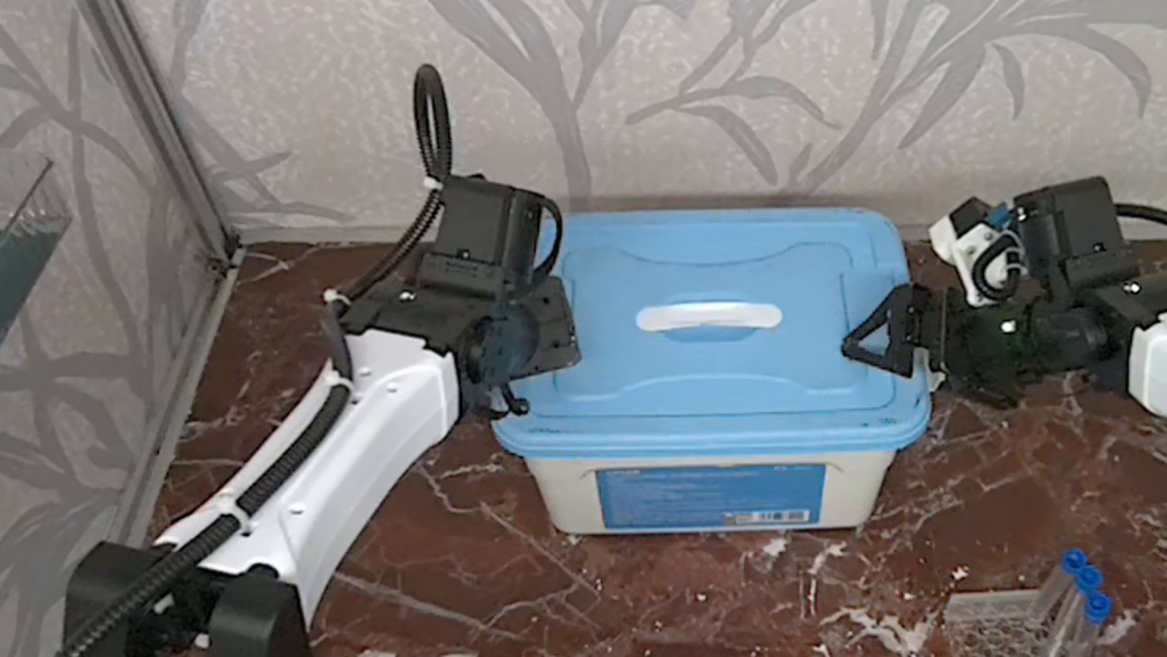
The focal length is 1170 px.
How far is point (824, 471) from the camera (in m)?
0.93
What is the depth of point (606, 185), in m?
1.24
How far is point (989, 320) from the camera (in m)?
0.85
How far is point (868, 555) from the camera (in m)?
1.00
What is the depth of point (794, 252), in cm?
98.1
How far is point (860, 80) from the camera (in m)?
1.14
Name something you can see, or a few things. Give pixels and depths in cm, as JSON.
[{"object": "test tube blue cap", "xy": [1086, 579], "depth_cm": 80.4}]
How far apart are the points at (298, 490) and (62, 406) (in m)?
0.61
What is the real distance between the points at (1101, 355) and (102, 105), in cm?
90.4
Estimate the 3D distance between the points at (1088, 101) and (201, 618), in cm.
94.9
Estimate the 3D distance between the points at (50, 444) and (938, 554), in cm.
76.2
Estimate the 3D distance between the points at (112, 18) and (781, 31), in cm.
59.6
